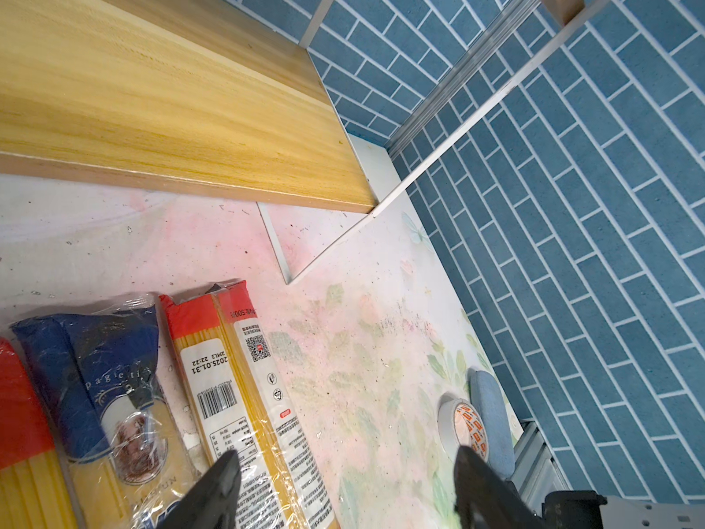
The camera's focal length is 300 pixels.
the point at x=359, y=292 or the point at x=376, y=497 nearer to camera Answer: point at x=376, y=497
I wonder if the point at x=577, y=419 is further away from the camera than the point at x=180, y=211. Answer: Yep.
Please tell me whether the point at x=289, y=228 or the point at x=335, y=93 is farther from the camera. Answer: point at x=335, y=93
Find the real distance, not the image one, between the point at x=335, y=93 and the point at x=180, y=211. Measure in millimeters. Number only. Answer: 436
What distance separates the point at x=648, y=268 from the camera, in millimeters? Number only. Answer: 524
What's the distance between the point at x=577, y=419 and the point at x=359, y=292, in millimeters? Number only. Answer: 528
In the actual world, the point at x=289, y=228 is how far from the point at x=376, y=497, in millimeters? Number only. Answer: 331
